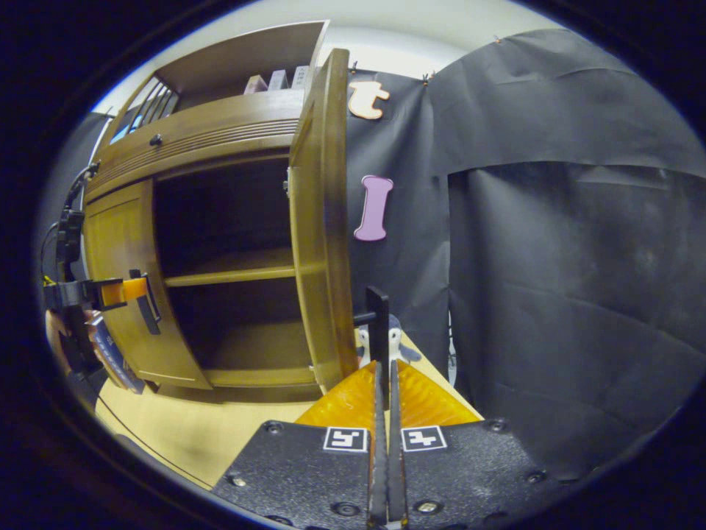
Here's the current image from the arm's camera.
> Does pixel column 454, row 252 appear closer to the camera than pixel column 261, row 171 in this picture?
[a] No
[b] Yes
a
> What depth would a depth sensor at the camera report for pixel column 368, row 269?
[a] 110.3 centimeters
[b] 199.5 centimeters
a
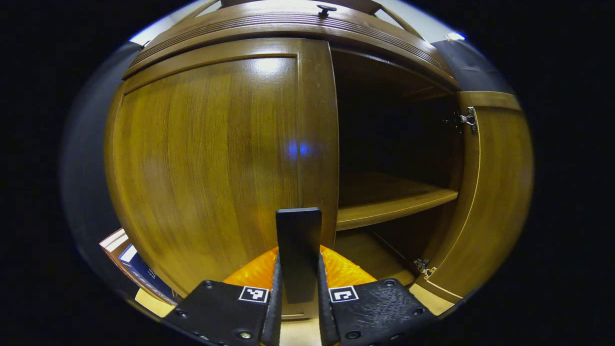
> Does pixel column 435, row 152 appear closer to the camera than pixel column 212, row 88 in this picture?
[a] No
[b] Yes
a
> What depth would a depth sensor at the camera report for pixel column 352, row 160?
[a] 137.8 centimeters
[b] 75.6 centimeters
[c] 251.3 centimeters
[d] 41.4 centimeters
d
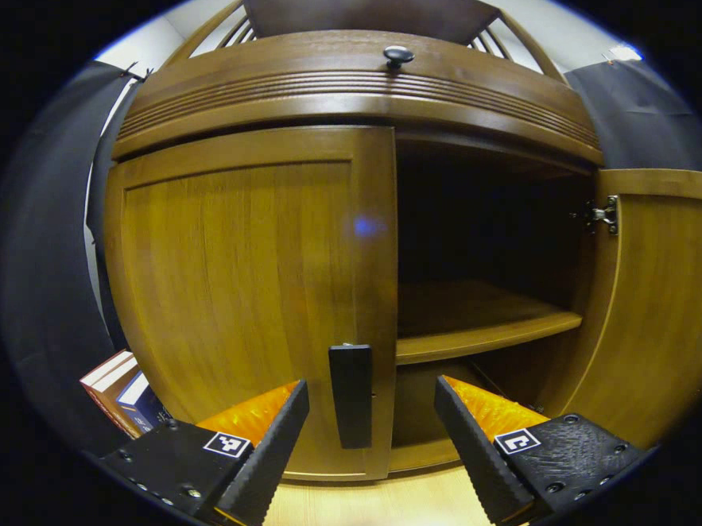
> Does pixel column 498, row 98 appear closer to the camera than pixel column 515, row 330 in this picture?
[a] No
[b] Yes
b
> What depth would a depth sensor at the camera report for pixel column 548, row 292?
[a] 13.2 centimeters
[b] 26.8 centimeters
b
